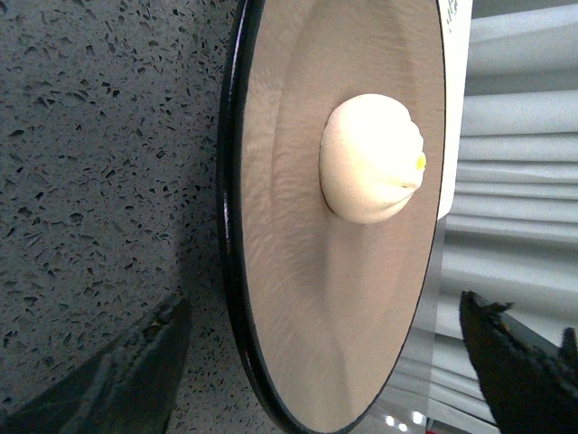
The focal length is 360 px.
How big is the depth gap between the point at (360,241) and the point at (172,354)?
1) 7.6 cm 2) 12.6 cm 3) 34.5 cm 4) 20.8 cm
2
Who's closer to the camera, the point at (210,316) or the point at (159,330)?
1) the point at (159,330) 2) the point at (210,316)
1
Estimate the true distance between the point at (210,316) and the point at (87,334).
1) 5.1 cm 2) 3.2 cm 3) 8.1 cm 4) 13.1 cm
1
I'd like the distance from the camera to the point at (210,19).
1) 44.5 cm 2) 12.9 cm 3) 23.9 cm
2
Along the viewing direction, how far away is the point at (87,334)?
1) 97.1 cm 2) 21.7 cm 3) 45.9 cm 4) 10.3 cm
4
